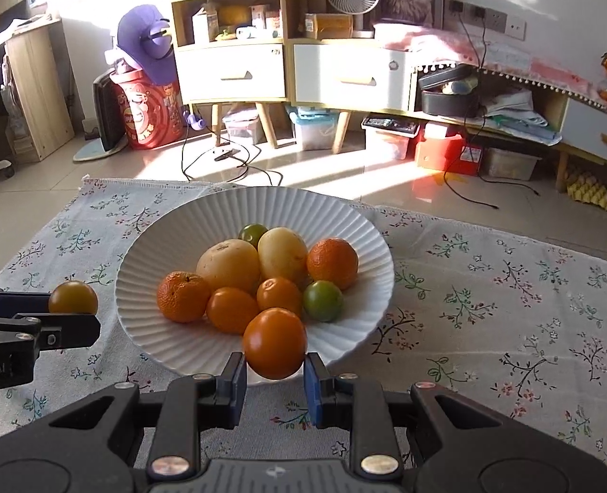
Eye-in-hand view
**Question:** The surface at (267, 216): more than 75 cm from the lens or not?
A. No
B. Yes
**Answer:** A. No

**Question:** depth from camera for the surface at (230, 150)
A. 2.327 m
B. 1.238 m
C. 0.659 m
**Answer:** B. 1.238 m

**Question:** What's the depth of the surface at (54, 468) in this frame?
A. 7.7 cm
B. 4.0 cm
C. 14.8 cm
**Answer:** B. 4.0 cm

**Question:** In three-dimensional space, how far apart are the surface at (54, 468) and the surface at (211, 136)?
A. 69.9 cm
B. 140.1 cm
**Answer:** B. 140.1 cm

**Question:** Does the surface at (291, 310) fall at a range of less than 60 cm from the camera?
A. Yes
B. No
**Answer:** A. Yes

